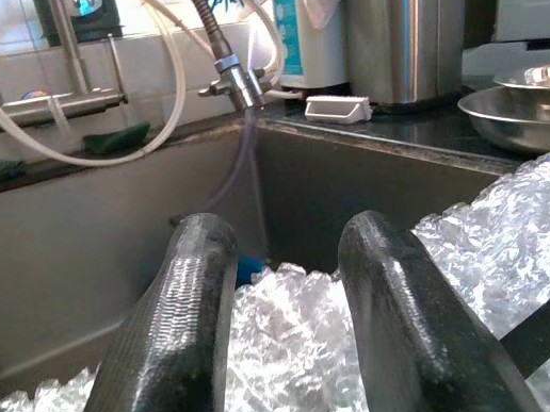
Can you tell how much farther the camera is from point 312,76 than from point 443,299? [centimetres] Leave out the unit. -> 48.3
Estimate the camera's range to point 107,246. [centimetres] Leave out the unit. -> 52.0
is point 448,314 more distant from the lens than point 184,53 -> No.
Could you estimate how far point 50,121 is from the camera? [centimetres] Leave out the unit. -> 46.9
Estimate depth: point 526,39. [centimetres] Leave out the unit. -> 63.6
